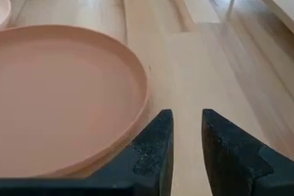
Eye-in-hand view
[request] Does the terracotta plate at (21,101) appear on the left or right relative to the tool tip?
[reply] Confirmed: left.
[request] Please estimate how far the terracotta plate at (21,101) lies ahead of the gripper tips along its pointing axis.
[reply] Something like 12.1 cm.
